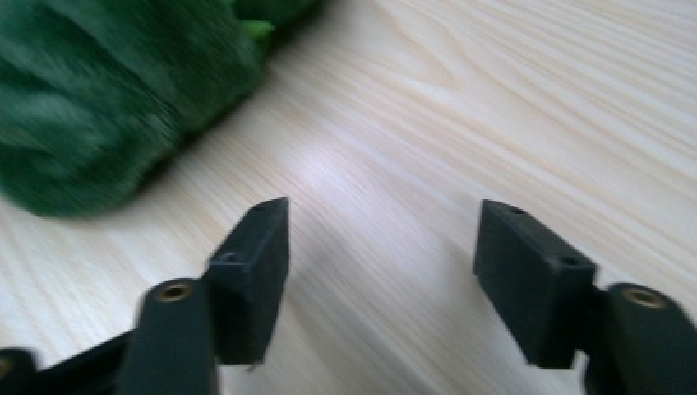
Q1. Which is the more faraway one, the point at (533, 68) or the point at (559, 262)?
A1. the point at (533, 68)

Q2. What's nearer the camera in this picture, the point at (462, 178) or the green plush toy seen at (106, 99)?
A2. the green plush toy seen at (106, 99)

Q3. The point at (229, 171) is how far from the camera?
A3. 131 mm

Q4. Could you check if the point at (40, 183) is closer to the camera than 300 mm? (Y/N)
A4. Y

Q5. What is the distance between the point at (462, 178) and the green plush toy seen at (106, 99), measured point to point?
A5. 115 mm

Q6. Estimate how far from the lens the point at (658, 148) is.
A6. 132 mm

